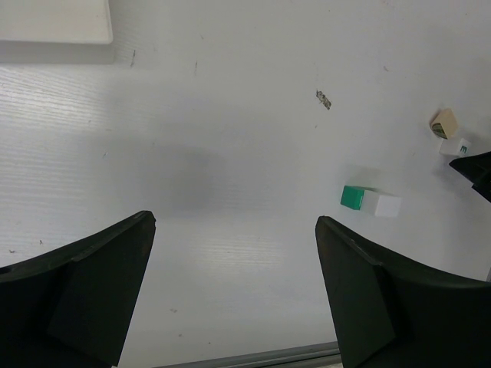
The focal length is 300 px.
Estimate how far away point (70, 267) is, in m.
0.080
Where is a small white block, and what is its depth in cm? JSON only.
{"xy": [382, 205], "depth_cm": 40.7}
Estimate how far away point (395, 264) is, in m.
0.085
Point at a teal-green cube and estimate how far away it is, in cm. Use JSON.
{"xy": [351, 198], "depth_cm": 43.5}
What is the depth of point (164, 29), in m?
0.306
